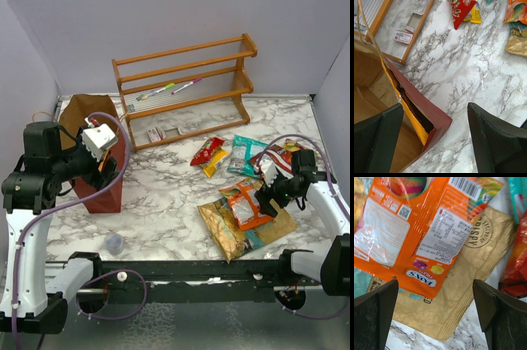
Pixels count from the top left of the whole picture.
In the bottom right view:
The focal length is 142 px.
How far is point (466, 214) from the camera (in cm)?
15.6
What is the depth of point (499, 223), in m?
0.180
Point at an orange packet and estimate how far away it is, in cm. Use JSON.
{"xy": [416, 231], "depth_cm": 14.9}
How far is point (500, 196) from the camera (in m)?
0.176
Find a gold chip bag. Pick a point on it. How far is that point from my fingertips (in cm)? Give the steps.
Where the fingertips would meet: pixel (435, 281), depth ≈ 14.9 cm
Gold chip bag: pixel (470, 296), depth ≈ 21.4 cm
Ahead = object depth − fingertip depth = 21.4 − 14.9 = 6.5 cm
Right of the fingertips ≈ 5.0 cm
Down from the fingertips ≈ 3.1 cm
Distance = √(ahead² + right² + down²) = √(6.5² + 5.0² + 3.1²) = 8.8 cm
